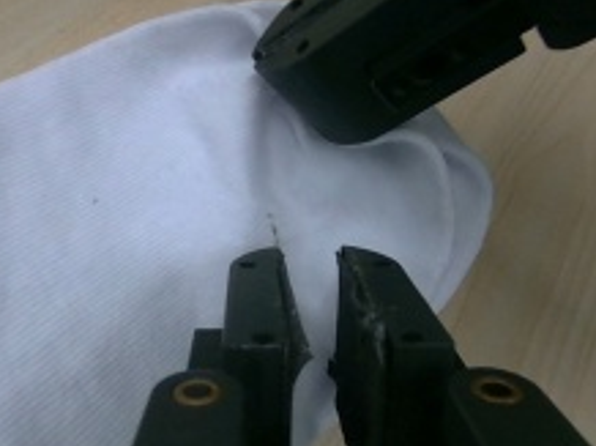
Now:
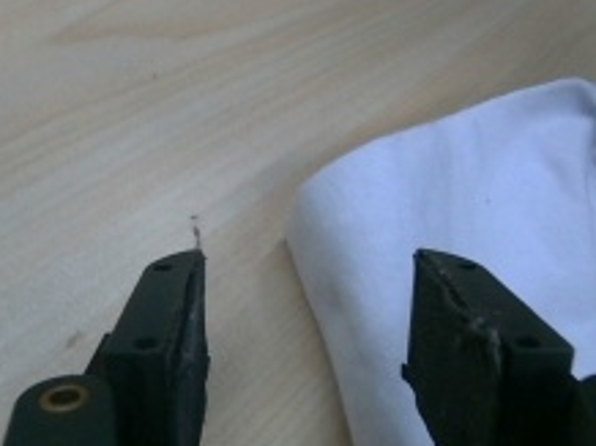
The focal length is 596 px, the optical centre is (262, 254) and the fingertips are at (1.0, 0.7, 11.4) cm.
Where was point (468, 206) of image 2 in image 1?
[57, 211]
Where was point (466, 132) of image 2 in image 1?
[46, 98]
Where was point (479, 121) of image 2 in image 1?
[76, 78]
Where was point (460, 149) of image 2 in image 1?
[34, 124]
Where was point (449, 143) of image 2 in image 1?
[6, 118]
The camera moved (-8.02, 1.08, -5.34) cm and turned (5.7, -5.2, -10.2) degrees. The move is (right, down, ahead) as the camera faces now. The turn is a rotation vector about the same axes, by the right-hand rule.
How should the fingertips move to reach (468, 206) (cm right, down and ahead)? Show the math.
In image 1: (57, 211)
Lens distortion: small
With the camera's turn undone = (57, 211) rotated by (-5.7, 5.2, 10.2) degrees = (122, 241)
Shift in x = 122 - 468 = -346 px
Pixels from centre = 122 - 262 = -140 px
Depth = (focal length * move right - pixels from centre * move ahead) / shift = (596 * (-8.02) - (-140) * (-5.34)) / (-346) = (-4779.92 - 747.6) / (-346) = -5527.52 / (-346) = 16.0 cm
Right of the camera = (x - centre x) * depth / focal length = (468 - 262) * 16.0 / 596 = 5.5 cm
Down from the camera = (y - centre y) * depth / focal length = (206 - 254) * 16.0 / 596 = -1.3 cm
From the fingertips = (right, down, depth) - fingertips = (5.5, -1.3, 16.0) - (1.0, 0.7, 11.4) = (4.5, -2.0, 4.6) cm
Between the fingers? no
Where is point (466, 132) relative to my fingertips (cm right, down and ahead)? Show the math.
In image 1: (46, 98)
Lens distortion: small
With the camera's turn undone = (46, 98) rotated by (-5.7, 5.2, 10.2) degrees = (133, 134)
Shift in x = 133 - 466 = -333 px
Pixels from centre = 133 - 262 = -129 px
Depth = (focal length * move right - pixels from centre * move ahead) / shift = (596 * (-8.02) - (-129) * (-5.34)) / (-333) = (-4779.92 - 688.86) / (-333) = -5468.78 / (-333) = 16.4 cm
Right of the camera = (x - centre x) * depth / focal length = (466 - 262) * 16.4 / 596 = 5.6 cm
Down from the camera = (y - centre y) * depth / focal length = (132 - 254) * 16.4 / 596 = -3.4 cm
From the fingertips = (right, down, depth) - fingertips = (5.6, -3.4, 16.4) - (1.0, 0.7, 11.4) = (4.6, -4.1, 5.0) cm
Between the fingers? no
